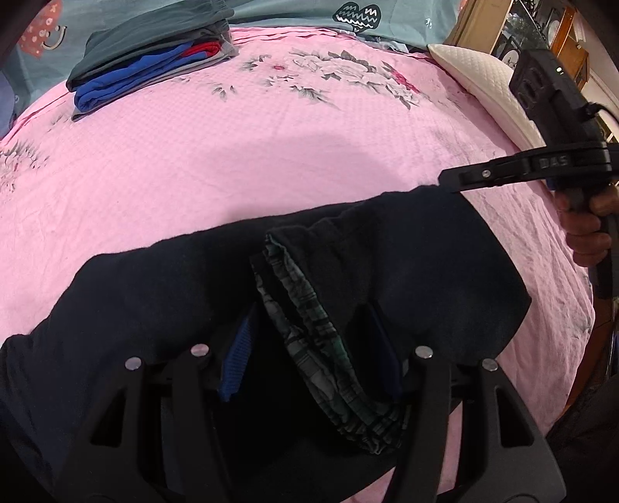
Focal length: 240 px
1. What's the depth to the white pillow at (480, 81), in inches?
14.9 in
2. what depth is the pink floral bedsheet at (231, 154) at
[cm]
18.0 cm
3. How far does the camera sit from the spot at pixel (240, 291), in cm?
10.9 cm
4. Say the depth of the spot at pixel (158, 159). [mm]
166 mm
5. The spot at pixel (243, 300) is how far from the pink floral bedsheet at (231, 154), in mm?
129 mm
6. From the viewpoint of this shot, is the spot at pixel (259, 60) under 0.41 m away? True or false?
True
